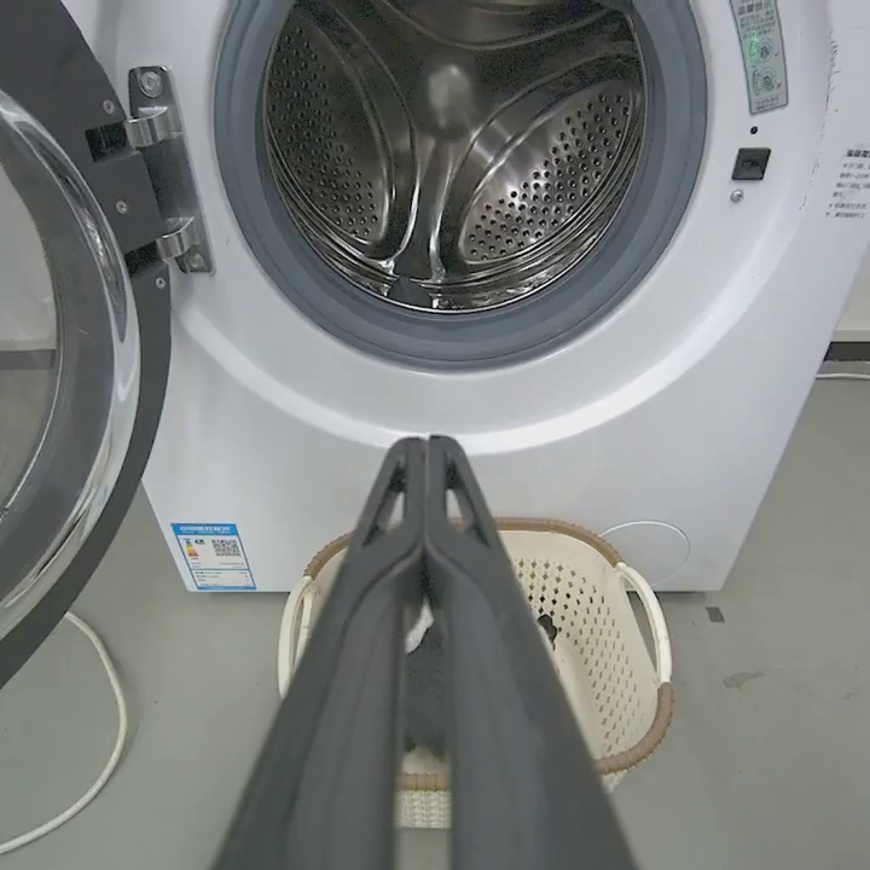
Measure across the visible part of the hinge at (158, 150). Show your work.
True size ≈ 13.8 cm
Opposite edges: (140, 66), (184, 270)
Apparent size = √((184 − 140)² + (270 − 66)²) = 209 px
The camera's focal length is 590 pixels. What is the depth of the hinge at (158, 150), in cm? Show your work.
Distance = focal length × true size / apparent size = 590 × 13.8 / 209 = 39.0 cm
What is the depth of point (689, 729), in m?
0.564
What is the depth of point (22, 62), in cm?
28.5
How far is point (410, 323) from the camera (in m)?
0.496
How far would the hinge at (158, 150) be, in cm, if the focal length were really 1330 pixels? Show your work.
Distance = focal length × true size / apparent size = 1330 × 13.8 / 209 = 87.8 cm
